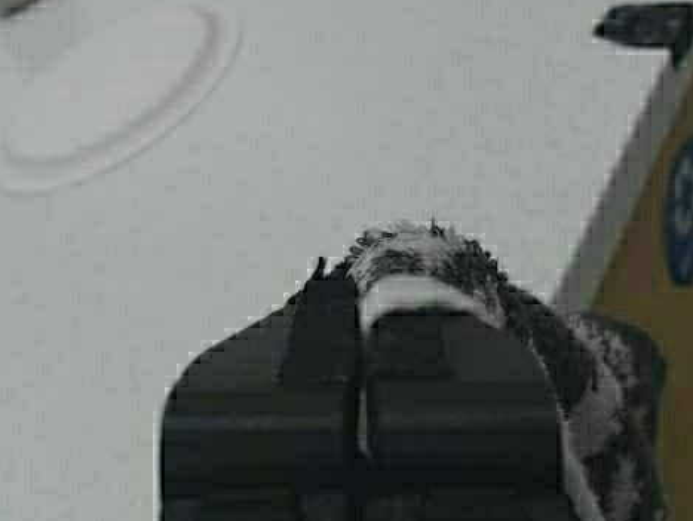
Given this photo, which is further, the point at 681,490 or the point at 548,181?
the point at 681,490

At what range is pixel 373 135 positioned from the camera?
526 mm

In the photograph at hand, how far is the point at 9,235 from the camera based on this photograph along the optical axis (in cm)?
63.5

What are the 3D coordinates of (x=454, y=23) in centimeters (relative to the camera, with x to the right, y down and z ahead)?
(6.5, -14.3, 56.4)

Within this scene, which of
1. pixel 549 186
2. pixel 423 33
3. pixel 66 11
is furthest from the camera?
pixel 66 11

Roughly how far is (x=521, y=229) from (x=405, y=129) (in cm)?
11.7

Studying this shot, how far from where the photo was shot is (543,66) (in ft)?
1.632

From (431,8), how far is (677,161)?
0.179m

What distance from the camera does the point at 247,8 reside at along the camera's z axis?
706 mm

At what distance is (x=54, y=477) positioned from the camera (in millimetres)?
460

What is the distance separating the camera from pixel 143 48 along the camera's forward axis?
71.8cm

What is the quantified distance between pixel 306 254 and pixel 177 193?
129 mm

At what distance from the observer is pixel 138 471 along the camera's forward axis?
436mm

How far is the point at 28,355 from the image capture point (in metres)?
0.535

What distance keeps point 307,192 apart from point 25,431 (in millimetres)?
188

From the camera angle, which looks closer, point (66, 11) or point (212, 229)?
point (212, 229)

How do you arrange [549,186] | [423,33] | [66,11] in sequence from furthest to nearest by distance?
[66,11], [423,33], [549,186]

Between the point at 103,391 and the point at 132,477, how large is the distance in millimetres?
65

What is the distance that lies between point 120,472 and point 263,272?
4.67 inches

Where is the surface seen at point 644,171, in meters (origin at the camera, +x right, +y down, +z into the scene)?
(0.143, -0.043, 0.448)

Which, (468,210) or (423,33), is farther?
(423,33)

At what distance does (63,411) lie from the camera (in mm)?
489

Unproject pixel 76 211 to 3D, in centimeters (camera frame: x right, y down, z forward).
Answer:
(-17.2, -3.1, 61.7)
